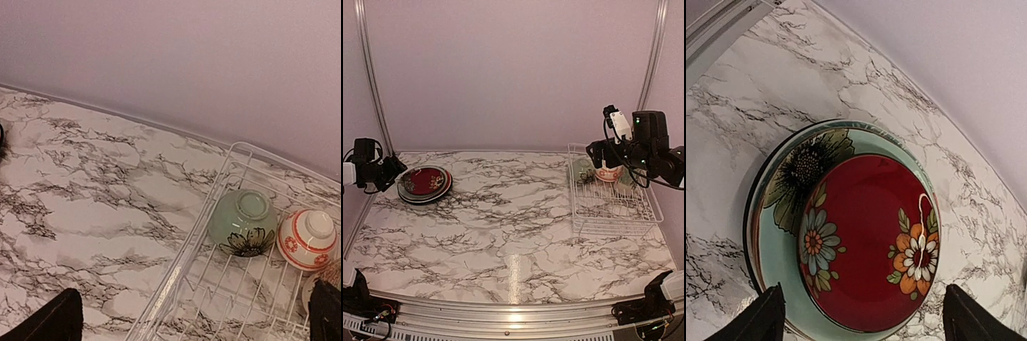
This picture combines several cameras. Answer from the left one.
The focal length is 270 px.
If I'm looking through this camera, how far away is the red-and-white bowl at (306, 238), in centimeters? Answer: 35.6 centimeters.
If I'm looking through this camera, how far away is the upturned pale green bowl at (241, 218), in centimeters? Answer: 36.6 centimeters.
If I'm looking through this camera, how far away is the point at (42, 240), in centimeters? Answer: 41.2 centimeters.
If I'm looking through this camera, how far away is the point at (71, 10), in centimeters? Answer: 47.7 centimeters.
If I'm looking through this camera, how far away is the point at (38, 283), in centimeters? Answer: 36.4 centimeters.
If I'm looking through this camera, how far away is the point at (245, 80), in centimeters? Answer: 46.3 centimeters.
